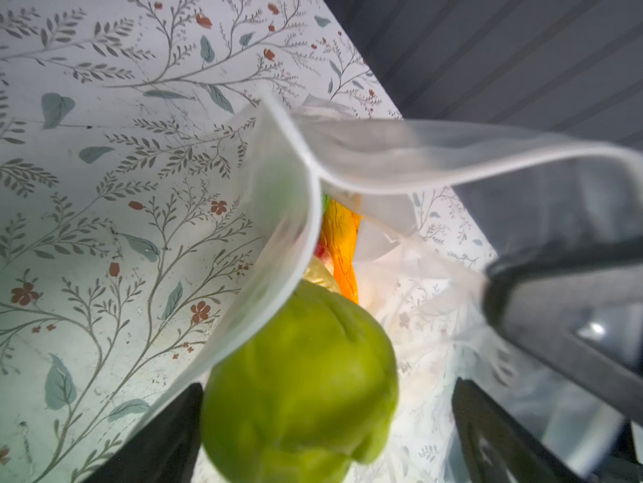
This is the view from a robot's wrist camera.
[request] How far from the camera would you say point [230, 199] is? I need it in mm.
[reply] 267 mm.
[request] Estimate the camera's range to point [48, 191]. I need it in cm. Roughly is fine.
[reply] 20 cm.
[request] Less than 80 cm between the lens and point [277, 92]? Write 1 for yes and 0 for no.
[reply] 1
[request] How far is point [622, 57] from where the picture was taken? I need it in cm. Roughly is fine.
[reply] 31 cm.
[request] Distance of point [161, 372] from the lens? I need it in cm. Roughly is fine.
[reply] 21 cm.
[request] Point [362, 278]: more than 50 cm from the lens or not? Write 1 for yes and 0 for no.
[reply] 0
